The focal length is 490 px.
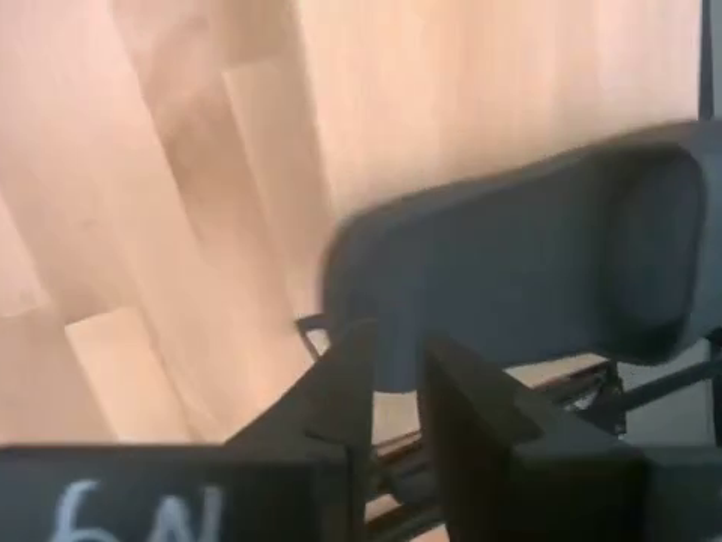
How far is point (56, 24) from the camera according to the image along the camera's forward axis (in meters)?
0.267

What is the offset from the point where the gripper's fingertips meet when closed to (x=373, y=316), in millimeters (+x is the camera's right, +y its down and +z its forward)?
(-4, -2, 61)

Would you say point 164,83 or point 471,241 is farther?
point 164,83

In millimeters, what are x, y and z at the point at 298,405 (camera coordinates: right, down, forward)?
(-9, 19, 68)

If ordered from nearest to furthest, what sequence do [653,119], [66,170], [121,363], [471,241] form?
[471,241], [653,119], [66,170], [121,363]

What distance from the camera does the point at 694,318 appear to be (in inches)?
6.87

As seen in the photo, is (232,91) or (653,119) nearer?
(653,119)

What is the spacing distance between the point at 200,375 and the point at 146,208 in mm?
118

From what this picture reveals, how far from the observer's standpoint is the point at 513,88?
204 mm

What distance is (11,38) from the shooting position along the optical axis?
26.1cm

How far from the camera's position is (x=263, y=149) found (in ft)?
1.040

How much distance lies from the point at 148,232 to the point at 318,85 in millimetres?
178

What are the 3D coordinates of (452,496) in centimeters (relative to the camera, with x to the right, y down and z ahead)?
(1.6, 3.9, 8.4)

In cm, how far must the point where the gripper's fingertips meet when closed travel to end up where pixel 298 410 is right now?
4.6

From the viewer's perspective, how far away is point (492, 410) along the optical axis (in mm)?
69

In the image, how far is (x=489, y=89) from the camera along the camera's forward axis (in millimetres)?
201

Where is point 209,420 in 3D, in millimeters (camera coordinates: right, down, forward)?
(-107, 106, 343)

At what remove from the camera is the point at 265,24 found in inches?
11.87

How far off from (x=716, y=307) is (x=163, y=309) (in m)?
0.293

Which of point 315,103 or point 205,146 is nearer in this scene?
point 315,103

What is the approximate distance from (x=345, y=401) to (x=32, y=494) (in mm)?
42

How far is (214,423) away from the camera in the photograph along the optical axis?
0.345m

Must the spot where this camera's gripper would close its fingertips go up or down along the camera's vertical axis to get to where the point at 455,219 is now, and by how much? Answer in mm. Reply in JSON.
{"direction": "up", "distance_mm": 37}

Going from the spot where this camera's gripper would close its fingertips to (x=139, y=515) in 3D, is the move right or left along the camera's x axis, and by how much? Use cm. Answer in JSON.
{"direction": "left", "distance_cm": 2.4}

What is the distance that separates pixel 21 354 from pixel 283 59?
246 mm

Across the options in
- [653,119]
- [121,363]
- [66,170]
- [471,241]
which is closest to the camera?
[471,241]

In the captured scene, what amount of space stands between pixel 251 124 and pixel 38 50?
0.122 meters
